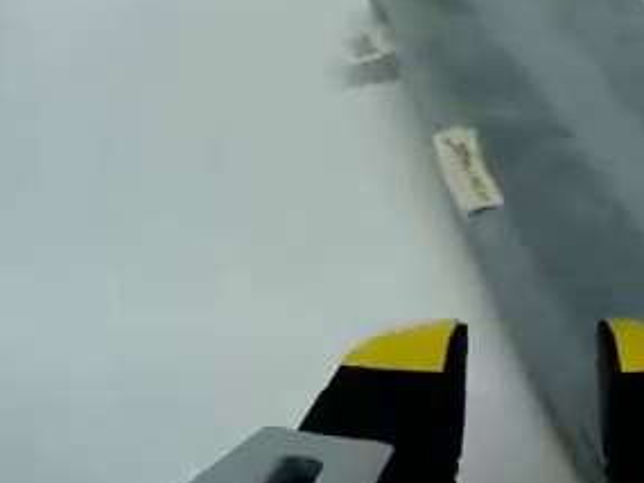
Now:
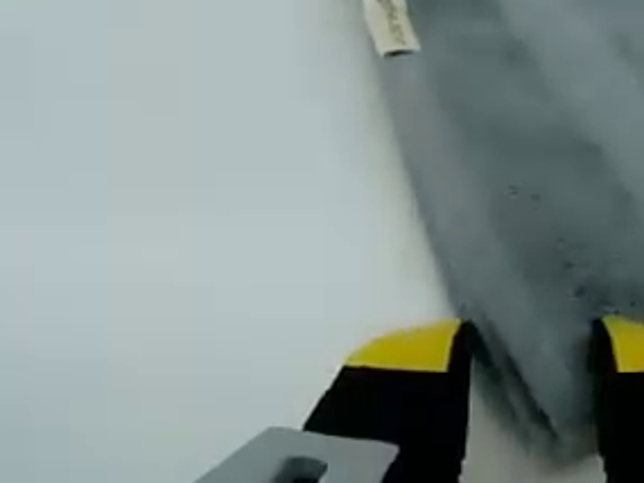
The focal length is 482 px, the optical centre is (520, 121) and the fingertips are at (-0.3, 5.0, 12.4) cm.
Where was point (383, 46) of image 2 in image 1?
[462, 199]
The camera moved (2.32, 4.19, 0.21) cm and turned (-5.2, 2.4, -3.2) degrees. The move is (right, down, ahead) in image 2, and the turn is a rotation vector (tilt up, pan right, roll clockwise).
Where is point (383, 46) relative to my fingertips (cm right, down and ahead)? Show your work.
In image 1: (462, 199)
Lens distortion: small
Corrected for the turn = (462, 199) rotated by (5.2, -2.4, 3.2) degrees = (439, 151)
Parallax in y = 151 - 46 = 105 px
Pixels from centre = 151 - 121 = 30 px
Depth = (focal length * move down - pixels from centre * move ahead) / parallax = (482 * 4.19 - 30 * 0.21) / 105 = (2019.58 - 6.3) / 105 = 2013.28 / 105 = 19.2 cm
Right of the camera ~ -5.7 cm
Down from the camera ~ -3.1 cm
From the fingertips = (right, down, depth) - fingertips = (-5.7, -3.1, 19.2) - (-0.3, 5.0, 12.4) = (-5.4, -8.1, 6.8) cm
Between the fingers? no
